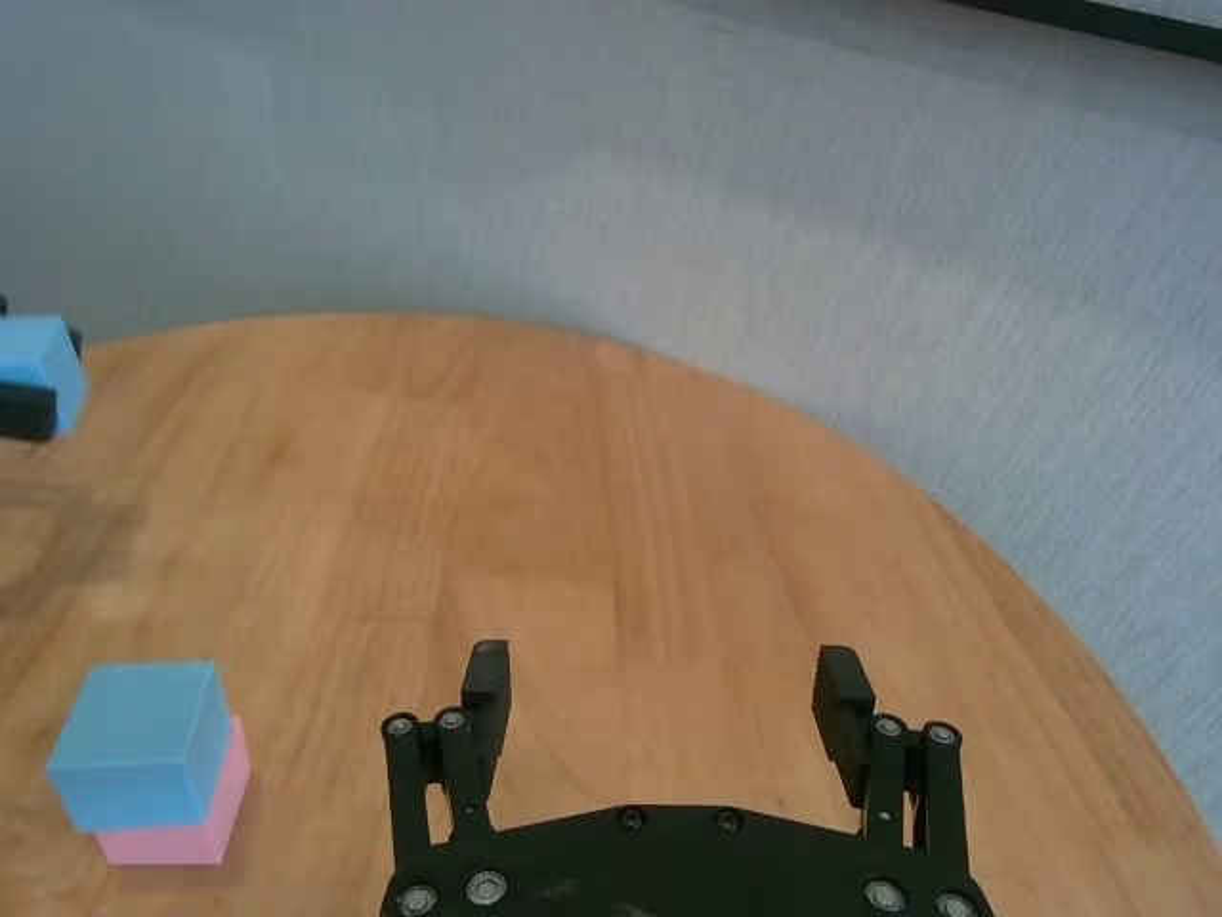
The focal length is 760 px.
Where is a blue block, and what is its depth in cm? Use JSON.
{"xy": [138, 755], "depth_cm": 18.0}
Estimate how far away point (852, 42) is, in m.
0.395
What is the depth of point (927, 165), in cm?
40.7
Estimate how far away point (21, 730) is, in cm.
23.9
